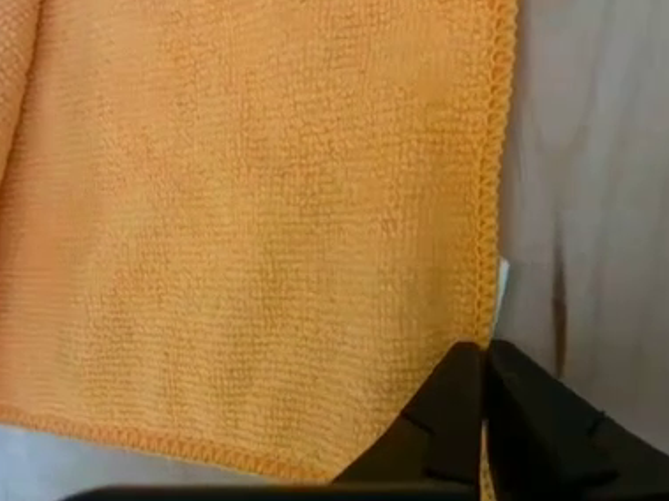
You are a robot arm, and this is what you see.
**How much distance lies between the spot at [67, 180] and the spot at [503, 13], point to point? Answer in cm.**
~11.6cm

**How much distance lies between the spot at [219, 205] and the spot at [436, 320], point to point? Answer in cm.**
~5.6cm

**How much distance lies between the spot at [150, 196] and the spot at [67, 309], point to point? Answer in cm.**
~3.9cm

